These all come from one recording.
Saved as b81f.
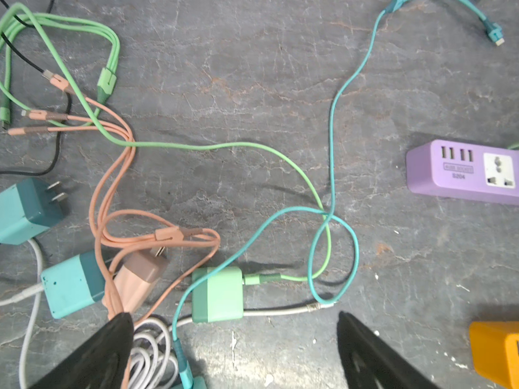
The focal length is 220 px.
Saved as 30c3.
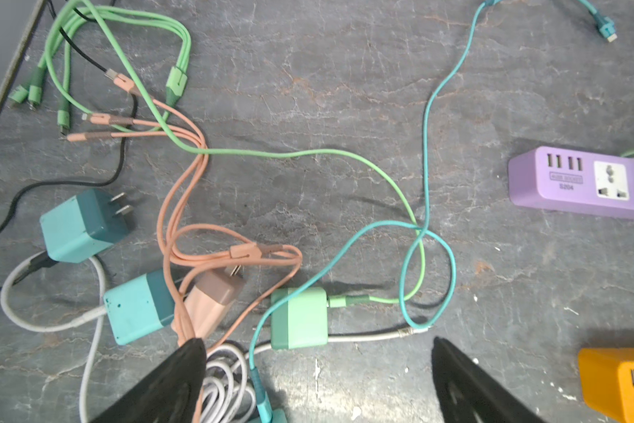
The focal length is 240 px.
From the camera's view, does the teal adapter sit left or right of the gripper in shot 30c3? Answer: Left.
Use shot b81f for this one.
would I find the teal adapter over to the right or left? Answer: Left.
